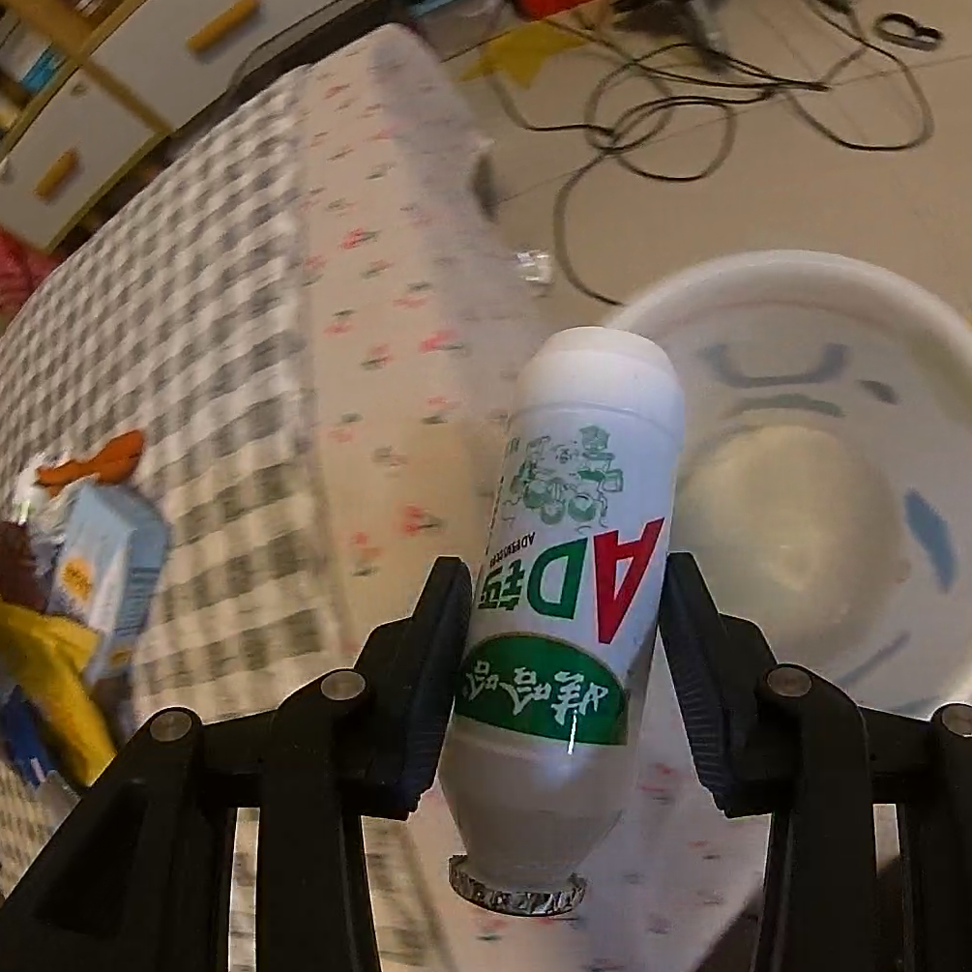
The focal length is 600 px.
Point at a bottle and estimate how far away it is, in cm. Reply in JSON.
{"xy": [570, 580], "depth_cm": 9.8}
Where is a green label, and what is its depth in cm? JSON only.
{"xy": [538, 686], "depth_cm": 8.9}
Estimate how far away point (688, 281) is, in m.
0.210
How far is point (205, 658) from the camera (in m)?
0.221
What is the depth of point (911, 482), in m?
0.273
